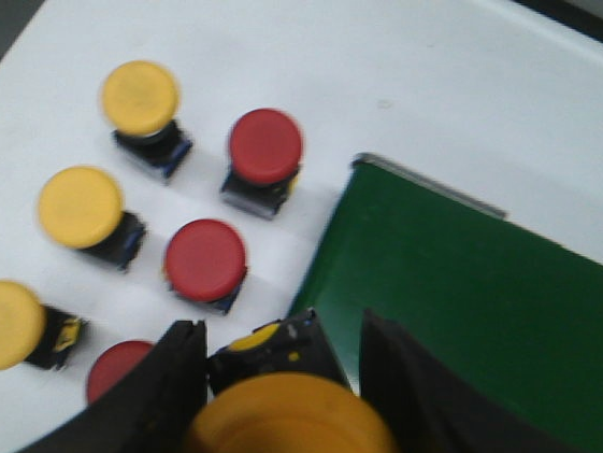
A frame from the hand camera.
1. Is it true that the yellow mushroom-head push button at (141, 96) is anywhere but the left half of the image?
No.
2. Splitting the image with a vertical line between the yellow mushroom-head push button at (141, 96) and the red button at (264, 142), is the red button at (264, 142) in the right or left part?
Right.
